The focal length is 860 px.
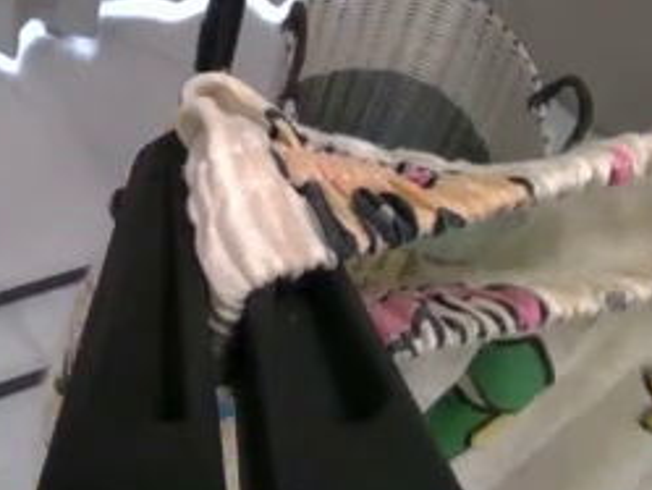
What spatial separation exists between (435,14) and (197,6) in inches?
27.60

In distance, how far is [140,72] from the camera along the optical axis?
5.229ft

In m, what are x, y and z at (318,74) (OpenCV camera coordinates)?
(-0.013, -0.236, 1.191)

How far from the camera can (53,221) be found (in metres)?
1.31

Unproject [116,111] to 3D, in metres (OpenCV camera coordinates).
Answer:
(-0.381, -0.243, 1.510)

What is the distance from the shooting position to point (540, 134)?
3.311ft

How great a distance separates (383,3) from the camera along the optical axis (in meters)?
1.17

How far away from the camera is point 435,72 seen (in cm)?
124.6

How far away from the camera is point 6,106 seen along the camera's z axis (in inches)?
56.95

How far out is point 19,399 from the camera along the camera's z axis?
1109 mm

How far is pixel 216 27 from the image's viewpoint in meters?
0.89

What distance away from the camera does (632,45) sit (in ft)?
5.56

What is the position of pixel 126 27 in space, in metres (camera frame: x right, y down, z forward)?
(-0.399, -0.441, 1.663)
